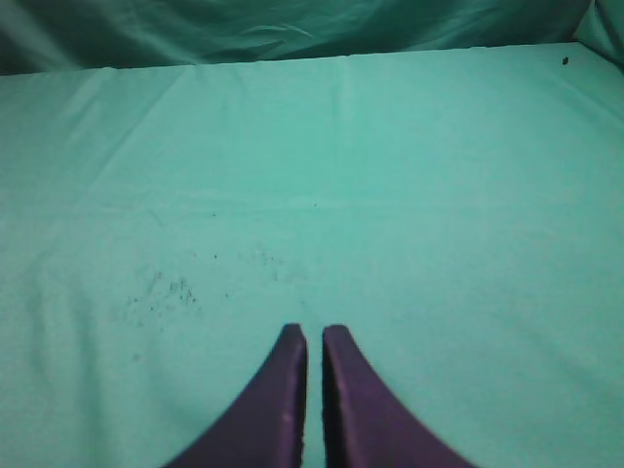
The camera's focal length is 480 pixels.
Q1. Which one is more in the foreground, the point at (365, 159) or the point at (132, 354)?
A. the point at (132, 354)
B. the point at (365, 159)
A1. A. the point at (132, 354)

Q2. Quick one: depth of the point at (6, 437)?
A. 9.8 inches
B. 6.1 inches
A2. A. 9.8 inches

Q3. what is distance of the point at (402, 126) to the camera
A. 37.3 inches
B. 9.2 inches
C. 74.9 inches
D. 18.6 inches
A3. D. 18.6 inches

